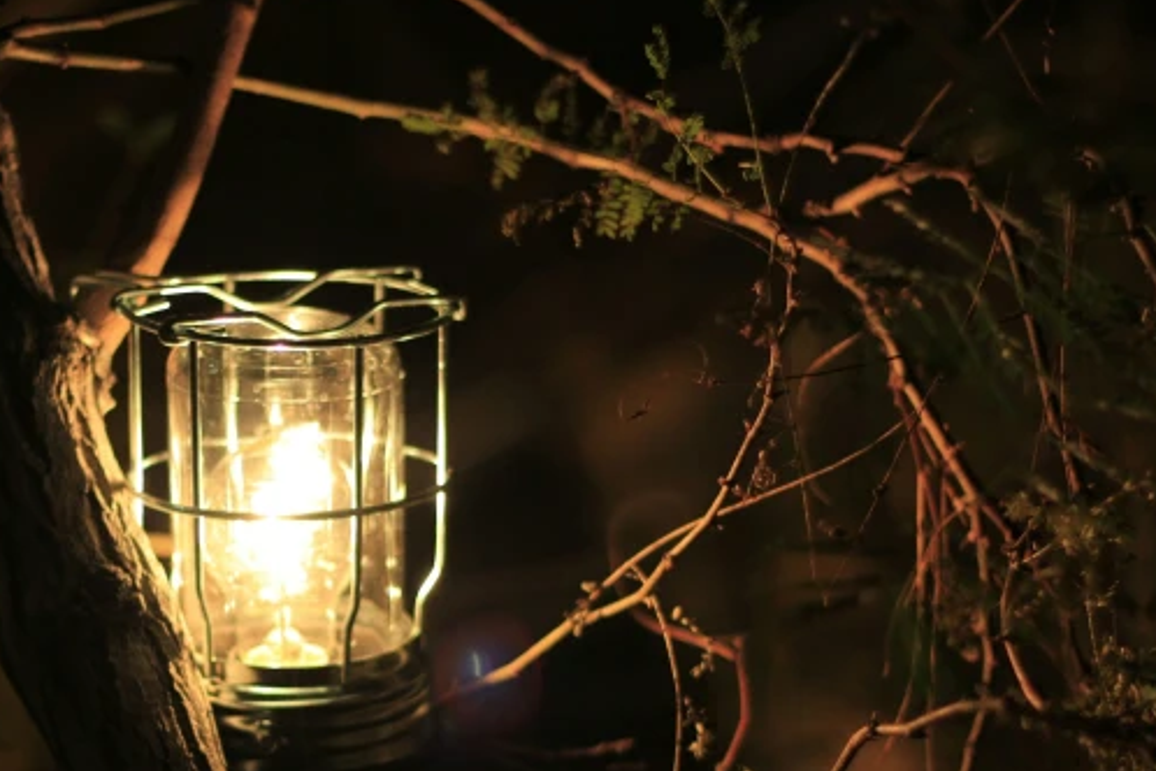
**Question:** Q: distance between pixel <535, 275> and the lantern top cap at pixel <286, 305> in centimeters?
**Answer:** 18.4 cm

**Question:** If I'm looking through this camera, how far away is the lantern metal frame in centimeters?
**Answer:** 89.9 cm

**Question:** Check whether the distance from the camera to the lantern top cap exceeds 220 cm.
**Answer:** no

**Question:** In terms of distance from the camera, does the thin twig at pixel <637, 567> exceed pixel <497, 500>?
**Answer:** no

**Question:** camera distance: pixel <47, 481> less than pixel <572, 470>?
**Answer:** yes

